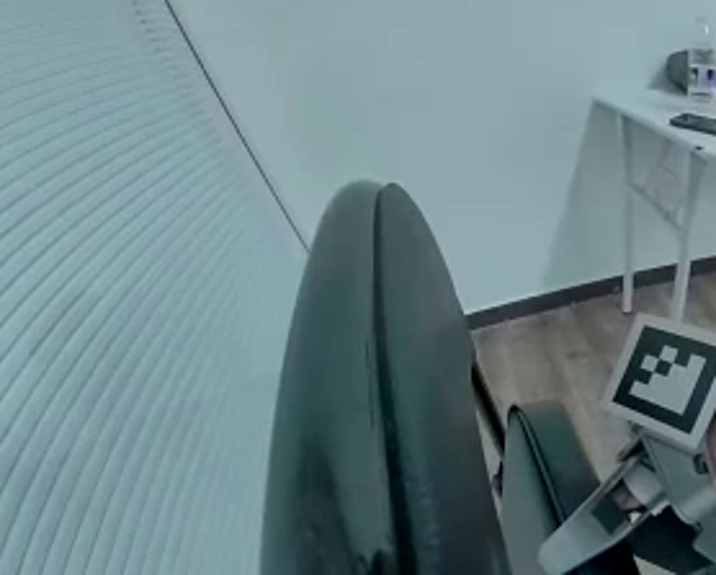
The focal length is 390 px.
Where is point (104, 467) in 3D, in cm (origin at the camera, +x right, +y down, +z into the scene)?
(-32.0, 19.2, 41.9)

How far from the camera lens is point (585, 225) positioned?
130.8 cm

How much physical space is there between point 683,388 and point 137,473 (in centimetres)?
58.3

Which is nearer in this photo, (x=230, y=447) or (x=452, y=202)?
(x=230, y=447)

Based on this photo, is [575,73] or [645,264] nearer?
[575,73]

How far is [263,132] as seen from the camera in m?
1.276

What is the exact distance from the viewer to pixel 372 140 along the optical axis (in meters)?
1.267

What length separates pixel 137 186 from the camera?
0.682 m

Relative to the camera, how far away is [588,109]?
1.128 meters

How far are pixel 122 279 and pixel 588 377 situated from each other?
129.2cm

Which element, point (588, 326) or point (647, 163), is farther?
point (588, 326)

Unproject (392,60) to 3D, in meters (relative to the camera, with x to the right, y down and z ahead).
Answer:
(0.075, -0.664, 1.143)

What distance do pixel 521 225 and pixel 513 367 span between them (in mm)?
515

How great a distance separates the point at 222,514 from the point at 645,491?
1.915ft

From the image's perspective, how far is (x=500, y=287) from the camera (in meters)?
1.473

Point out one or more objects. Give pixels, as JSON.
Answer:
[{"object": "bottle", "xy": [704, 39]}]

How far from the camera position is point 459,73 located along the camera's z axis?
44.90 inches

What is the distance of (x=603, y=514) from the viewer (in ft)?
0.550
